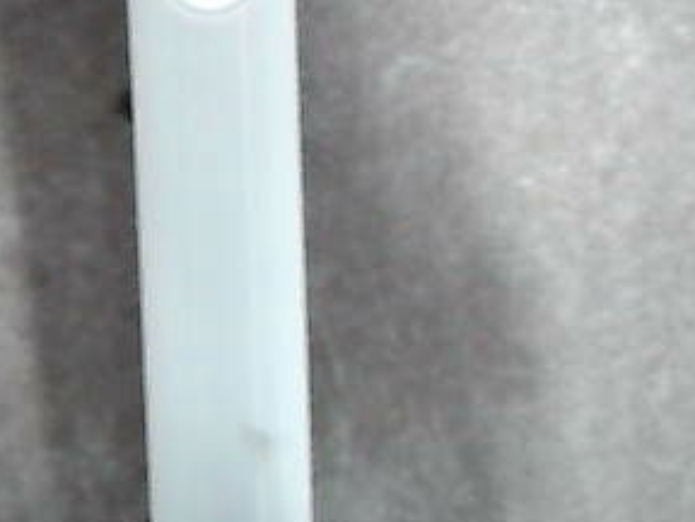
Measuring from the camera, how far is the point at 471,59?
0.479 ft

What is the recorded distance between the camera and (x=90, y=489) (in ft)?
0.431

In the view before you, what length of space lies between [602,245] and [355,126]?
1.38 inches

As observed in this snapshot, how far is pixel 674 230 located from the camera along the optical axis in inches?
5.80

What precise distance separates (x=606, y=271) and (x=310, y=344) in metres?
0.039

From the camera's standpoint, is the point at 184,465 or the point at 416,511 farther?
the point at 416,511

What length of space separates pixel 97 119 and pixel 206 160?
0.097 ft

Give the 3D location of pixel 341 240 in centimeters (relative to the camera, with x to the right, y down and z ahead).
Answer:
(-0.1, -0.3, 14.0)

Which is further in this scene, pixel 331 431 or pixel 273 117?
pixel 331 431

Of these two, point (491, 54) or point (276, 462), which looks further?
point (491, 54)

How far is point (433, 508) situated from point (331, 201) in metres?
0.041

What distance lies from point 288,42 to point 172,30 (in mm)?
12

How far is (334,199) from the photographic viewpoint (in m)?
0.141

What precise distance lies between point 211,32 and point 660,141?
64 millimetres

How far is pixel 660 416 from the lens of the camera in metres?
0.144

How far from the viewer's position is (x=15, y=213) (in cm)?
13.4

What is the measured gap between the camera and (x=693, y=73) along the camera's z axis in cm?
15.1

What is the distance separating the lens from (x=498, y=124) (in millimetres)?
145

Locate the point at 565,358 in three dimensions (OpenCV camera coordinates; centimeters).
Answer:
(2.8, 1.3, 14.3)

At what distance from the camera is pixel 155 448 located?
0.379 ft

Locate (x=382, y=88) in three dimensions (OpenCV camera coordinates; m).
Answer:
(0.004, -0.022, 0.144)
